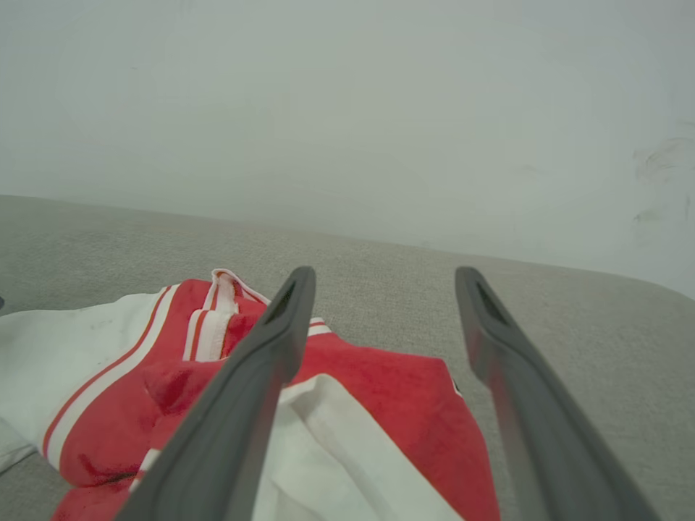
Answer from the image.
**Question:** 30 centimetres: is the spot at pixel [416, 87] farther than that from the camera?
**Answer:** Yes.

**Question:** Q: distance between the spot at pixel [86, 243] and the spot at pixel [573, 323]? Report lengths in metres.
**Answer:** Approximately 0.486 metres.

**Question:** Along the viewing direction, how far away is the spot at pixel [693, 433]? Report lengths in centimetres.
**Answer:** Approximately 20.4 centimetres.

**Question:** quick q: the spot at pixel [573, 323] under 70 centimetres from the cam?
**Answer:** Yes.

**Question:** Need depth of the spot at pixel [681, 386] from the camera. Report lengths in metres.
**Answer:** Approximately 0.239 metres.

